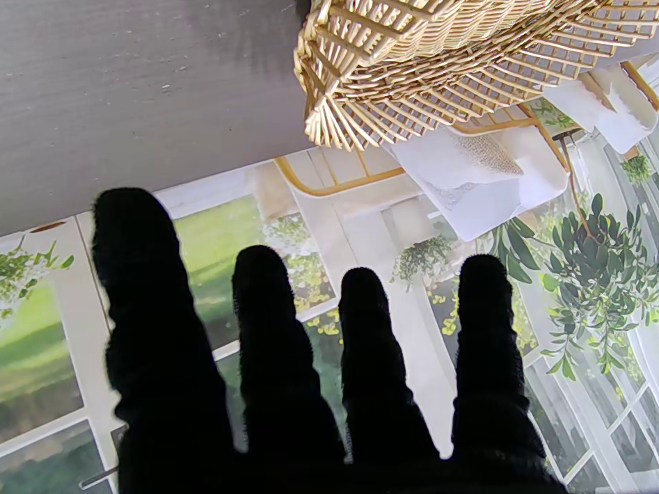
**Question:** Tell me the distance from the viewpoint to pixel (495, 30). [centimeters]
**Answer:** Roughly 32.6 centimeters from the viewpoint.

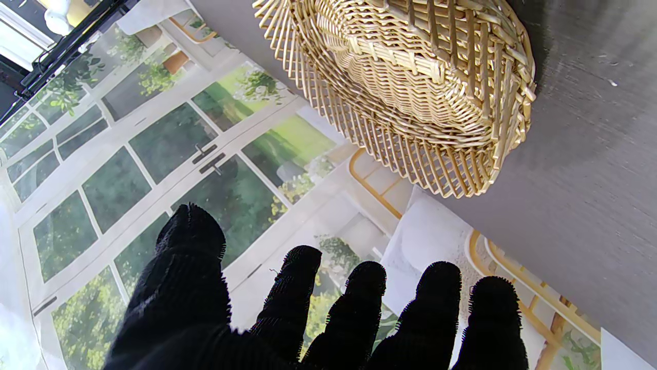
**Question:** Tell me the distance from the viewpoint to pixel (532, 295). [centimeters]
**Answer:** Roughly 46.9 centimeters from the viewpoint.

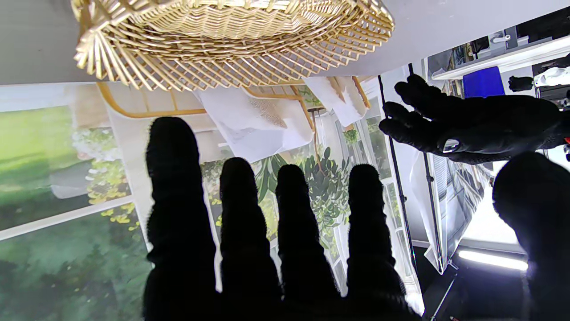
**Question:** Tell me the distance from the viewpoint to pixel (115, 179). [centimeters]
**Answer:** Roughly 43.0 centimeters from the viewpoint.

